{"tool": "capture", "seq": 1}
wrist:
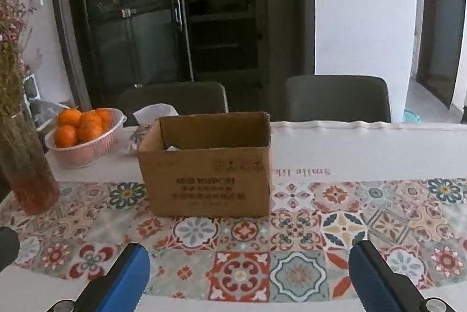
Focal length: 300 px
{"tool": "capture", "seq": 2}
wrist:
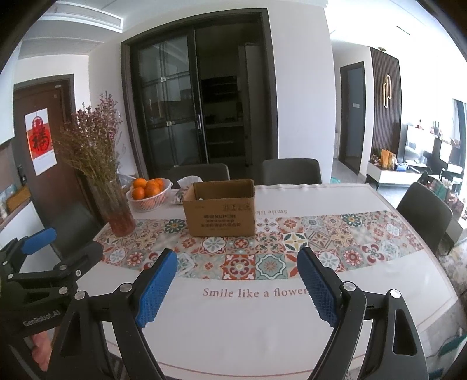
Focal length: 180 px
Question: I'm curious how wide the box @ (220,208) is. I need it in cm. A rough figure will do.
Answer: It's about 23cm across.

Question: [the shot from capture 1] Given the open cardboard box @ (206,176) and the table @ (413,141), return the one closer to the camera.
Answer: Closer: the open cardboard box

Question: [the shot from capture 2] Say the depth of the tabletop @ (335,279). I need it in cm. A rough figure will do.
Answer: It's about 8cm away.

